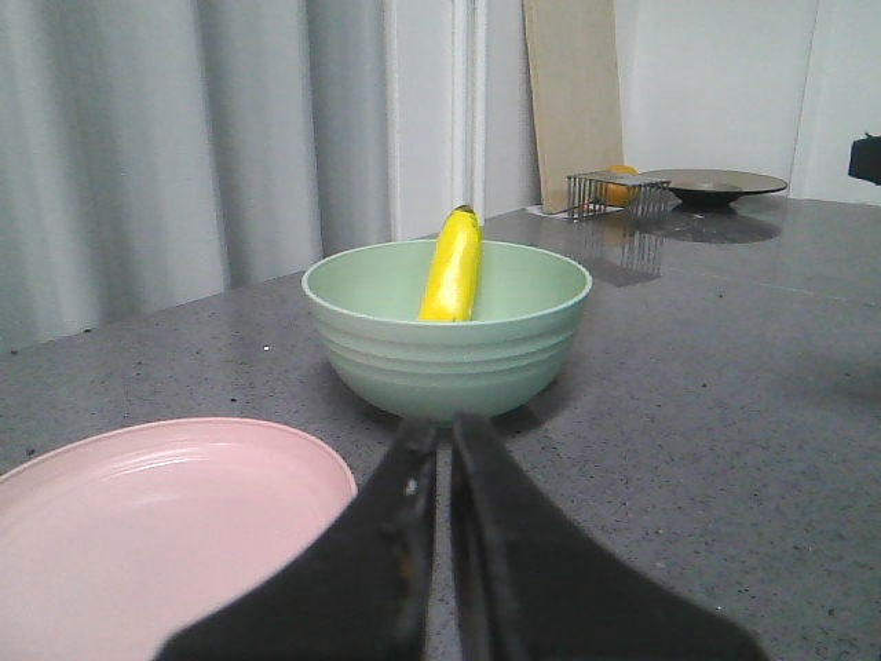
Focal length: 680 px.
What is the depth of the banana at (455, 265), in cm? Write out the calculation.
Physical span ~ 3.7 cm
Edge pixels: (432, 259), (477, 271)
Span in the image = sqrt((477 - 432)**2 + (271 - 259)**2) = 47 px
Depth = focal length * physical span / span in the image = 680 * 3.7 / 47 = 53.5 cm
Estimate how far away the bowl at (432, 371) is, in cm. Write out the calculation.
Physical span ~ 16.1 cm
Edge pixels: (316, 328), (573, 334)
Span in the image = sqrt((573 - 316)**2 + (334 - 328)**2) = 257 px
Depth = focal length * physical span / span in the image = 680 * 16.1 / 257 = 42.6 cm
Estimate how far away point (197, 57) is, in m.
0.670
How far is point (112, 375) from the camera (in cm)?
53.3
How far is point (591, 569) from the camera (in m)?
0.067
